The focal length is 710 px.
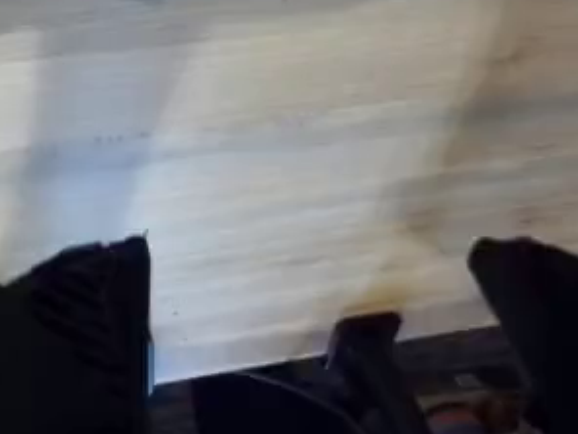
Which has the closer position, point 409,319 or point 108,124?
point 108,124

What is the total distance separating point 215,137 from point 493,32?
0.139m

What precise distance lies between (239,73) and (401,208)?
0.151 metres

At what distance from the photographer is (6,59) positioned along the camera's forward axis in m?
0.277

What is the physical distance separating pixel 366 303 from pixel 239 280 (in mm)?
104

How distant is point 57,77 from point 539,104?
255 mm

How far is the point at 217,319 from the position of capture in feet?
1.494

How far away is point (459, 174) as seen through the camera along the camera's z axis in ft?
1.400

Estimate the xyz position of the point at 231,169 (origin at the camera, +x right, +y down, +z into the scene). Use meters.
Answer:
(-0.030, -0.024, 0.365)

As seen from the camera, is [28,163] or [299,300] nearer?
[28,163]

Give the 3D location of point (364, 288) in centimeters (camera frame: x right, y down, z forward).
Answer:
(4.7, 4.6, 48.1)

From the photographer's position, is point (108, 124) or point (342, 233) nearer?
point (108, 124)

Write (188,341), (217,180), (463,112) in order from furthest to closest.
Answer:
(188,341), (463,112), (217,180)

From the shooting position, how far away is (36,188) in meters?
0.329

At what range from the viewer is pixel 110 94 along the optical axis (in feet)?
1.007

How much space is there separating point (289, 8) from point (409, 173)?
13.7 centimetres

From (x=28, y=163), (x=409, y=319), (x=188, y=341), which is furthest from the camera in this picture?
(x=409, y=319)

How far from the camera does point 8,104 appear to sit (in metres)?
0.291

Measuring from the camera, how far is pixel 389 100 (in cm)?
36.7

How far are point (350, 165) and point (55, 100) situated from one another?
0.164 metres

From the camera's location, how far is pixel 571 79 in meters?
0.400

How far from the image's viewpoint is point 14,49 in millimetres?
275

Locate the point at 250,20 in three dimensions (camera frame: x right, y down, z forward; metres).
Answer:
(-0.017, -0.084, 0.306)
